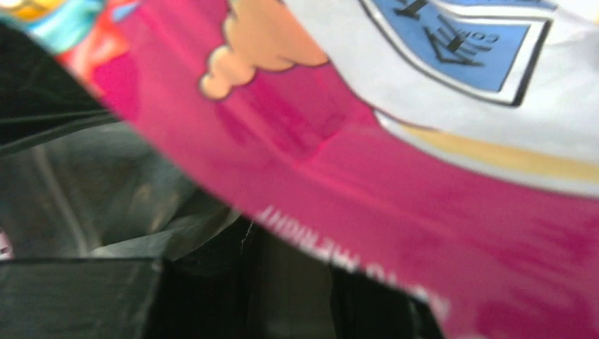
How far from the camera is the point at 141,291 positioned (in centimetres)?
3.5

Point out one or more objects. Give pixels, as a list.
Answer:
- pink bag wall (395, 183)

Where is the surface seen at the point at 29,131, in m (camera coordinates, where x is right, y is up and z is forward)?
(-0.064, 0.009, 0.071)

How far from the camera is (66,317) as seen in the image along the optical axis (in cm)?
3.0

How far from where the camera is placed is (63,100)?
6.7cm

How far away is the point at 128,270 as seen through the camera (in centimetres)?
3.4

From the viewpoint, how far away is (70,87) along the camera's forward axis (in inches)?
2.57

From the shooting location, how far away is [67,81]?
6.4 cm

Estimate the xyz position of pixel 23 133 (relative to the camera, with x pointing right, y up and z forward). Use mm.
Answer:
(-65, 9, 70)

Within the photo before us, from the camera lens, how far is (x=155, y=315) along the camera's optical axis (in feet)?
0.124

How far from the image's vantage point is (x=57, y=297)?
32 millimetres

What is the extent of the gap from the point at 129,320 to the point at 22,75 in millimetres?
60
